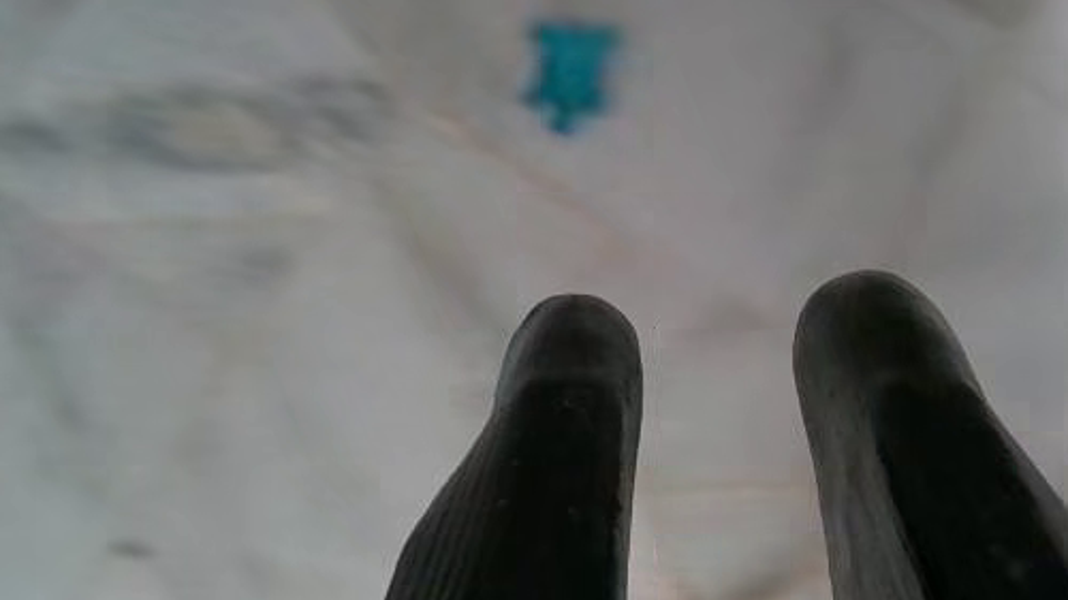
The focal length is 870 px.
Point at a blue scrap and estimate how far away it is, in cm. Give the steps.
Location: (571, 71)
Edge pixels: (563, 135), (577, 21)
Size in pixels = √((577 - 563)² + (135 - 21)²) = 115 px
True size ≈ 9.4 cm
Depth = focal length × true size / size in pixels = 870 × 9.4 / 115 = 71.1 cm
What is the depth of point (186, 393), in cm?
72.8
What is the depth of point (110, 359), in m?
0.74
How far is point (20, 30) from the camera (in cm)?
80.0
